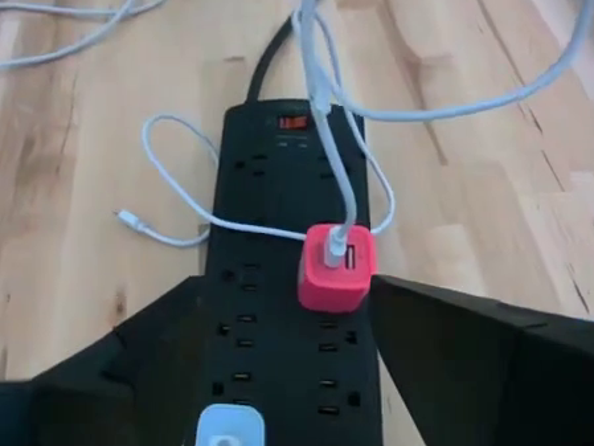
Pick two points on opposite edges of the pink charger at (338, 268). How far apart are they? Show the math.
Physical size ≈ 3.5 cm
Endpoints: (300, 264), (374, 272)
Apparent size = √((374 - 300)² + (272 - 264)²) = 74 px
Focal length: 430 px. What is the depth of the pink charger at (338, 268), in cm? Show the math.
Depth = focal length · physical size / apparent size = 430 · 3.5 / 74 = 20.3 cm
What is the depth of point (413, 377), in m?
0.09
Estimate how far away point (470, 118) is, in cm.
32.6
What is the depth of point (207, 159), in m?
0.32
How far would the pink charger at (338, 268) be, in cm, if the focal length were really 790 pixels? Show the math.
Depth = focal length · physical size / apparent size = 790 · 3.5 / 74 = 37.4 cm
